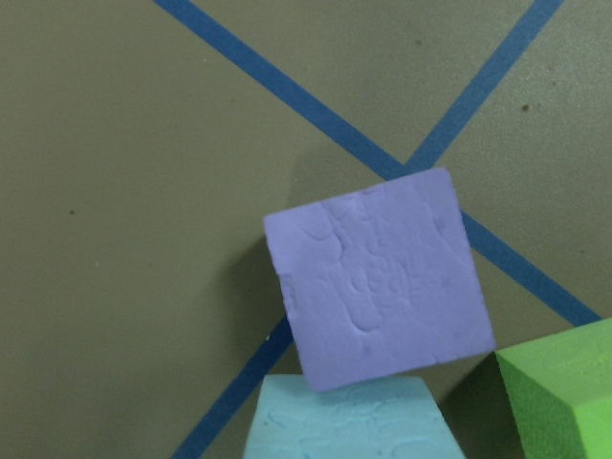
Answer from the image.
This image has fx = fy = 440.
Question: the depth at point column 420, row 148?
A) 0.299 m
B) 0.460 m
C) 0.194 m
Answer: C) 0.194 m

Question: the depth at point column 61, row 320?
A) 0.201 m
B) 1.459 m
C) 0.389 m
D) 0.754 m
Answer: A) 0.201 m

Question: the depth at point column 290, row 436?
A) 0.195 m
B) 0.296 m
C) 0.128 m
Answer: C) 0.128 m

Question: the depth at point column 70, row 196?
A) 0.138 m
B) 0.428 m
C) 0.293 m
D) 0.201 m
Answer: D) 0.201 m

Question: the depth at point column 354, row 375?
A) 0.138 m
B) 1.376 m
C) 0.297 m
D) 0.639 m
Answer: A) 0.138 m

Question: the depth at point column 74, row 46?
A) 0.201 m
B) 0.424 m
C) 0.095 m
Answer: A) 0.201 m

